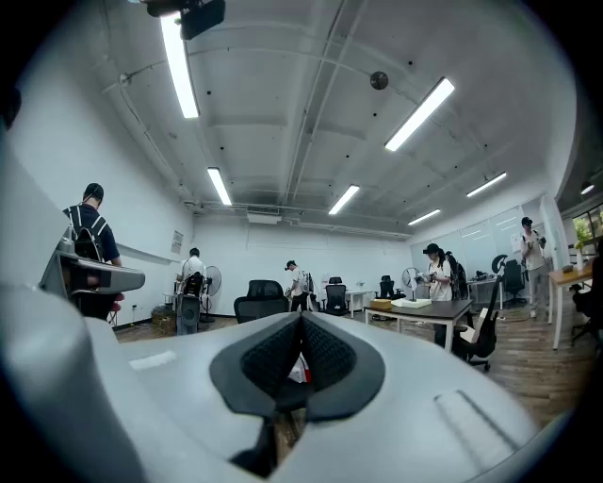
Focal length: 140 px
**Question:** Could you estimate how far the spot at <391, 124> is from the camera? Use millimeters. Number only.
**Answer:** 1873

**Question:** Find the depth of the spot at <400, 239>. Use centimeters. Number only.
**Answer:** 556.7

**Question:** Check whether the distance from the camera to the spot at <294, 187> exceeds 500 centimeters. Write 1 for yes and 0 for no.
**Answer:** 0

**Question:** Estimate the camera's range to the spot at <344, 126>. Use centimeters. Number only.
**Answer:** 204.4

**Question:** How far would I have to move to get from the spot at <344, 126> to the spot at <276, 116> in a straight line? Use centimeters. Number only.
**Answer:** 117.2

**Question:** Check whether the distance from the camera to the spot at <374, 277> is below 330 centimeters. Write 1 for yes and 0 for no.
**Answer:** 0

